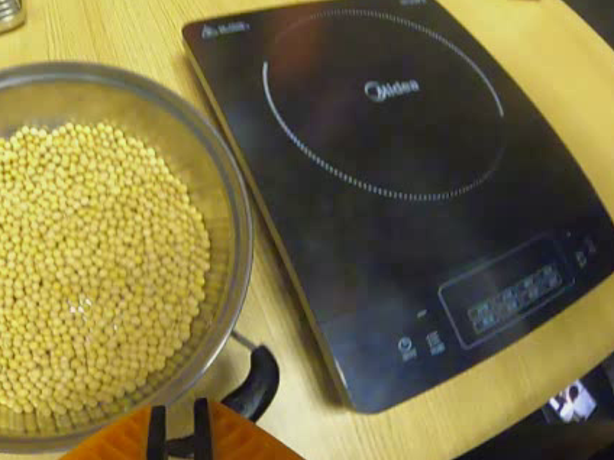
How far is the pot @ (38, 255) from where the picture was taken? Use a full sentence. The estimated depth of the pot @ (38, 255) from the camera is 255 millimeters.
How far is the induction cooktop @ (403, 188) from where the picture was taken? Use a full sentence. The estimated depth of the induction cooktop @ (403, 188) from the camera is 291 millimeters.
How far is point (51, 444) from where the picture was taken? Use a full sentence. The estimated depth of point (51, 444) from the camera is 179 millimeters.
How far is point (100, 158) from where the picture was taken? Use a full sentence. The estimated depth of point (100, 158) from the camera is 286 millimeters.
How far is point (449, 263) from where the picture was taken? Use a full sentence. The estimated depth of point (449, 263) from the camera is 275 millimeters.
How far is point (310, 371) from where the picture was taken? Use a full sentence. The estimated depth of point (310, 371) from the camera is 283 millimeters.
